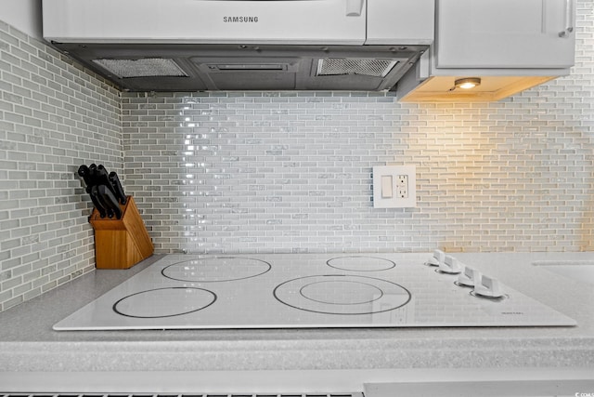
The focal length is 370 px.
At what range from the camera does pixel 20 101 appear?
0.81m

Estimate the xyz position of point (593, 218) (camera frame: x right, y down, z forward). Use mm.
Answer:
(1037, 71, 1286)

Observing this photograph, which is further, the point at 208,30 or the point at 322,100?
the point at 322,100

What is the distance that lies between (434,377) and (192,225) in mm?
893

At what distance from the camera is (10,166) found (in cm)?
78

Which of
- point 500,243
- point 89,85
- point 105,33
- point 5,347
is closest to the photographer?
point 5,347

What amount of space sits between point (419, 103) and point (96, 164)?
106 centimetres

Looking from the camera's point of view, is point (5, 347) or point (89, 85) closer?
point (5, 347)

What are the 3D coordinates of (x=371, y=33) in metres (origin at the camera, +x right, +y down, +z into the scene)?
(0.18, -0.40, 0.89)

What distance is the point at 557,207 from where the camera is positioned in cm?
128

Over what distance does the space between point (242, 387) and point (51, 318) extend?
405 mm

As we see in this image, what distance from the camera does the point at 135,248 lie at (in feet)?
3.76

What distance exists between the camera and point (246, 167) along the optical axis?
1.27 metres

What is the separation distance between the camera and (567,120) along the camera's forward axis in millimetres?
1270

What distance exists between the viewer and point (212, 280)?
973 mm

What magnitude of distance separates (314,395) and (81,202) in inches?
32.4

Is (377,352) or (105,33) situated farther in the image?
(105,33)

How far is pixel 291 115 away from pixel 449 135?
55cm

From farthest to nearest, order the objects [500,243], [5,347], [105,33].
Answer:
[500,243], [105,33], [5,347]

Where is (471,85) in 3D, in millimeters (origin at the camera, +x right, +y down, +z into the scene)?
(492, -319, 1035)

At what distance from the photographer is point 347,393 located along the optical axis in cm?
65

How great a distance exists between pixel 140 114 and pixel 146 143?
0.32ft

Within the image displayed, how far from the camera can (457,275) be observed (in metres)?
1.01
